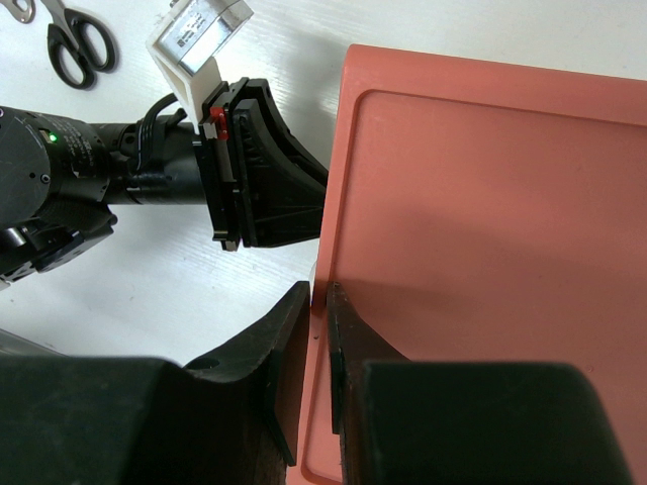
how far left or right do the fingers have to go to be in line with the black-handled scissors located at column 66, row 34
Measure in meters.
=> left: 0.240
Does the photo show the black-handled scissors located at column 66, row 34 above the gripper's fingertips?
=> yes
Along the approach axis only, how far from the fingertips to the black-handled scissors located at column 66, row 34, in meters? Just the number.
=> 0.292
